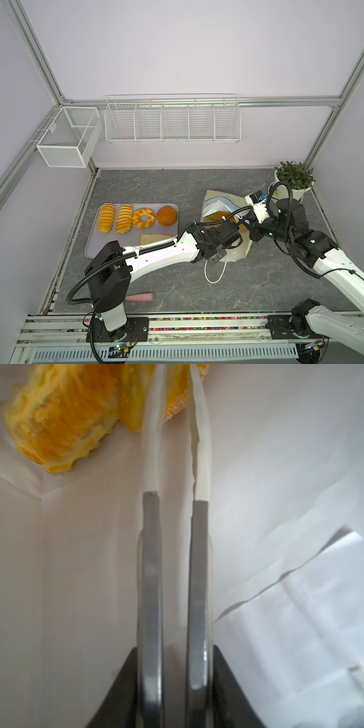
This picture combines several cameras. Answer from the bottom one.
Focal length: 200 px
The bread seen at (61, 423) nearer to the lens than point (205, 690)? nope
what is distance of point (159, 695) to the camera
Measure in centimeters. about 7.0 centimeters
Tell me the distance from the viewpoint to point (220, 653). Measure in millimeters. about 80 millimeters
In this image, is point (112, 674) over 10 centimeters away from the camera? yep
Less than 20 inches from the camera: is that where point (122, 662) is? yep
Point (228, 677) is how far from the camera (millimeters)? about 70 millimeters
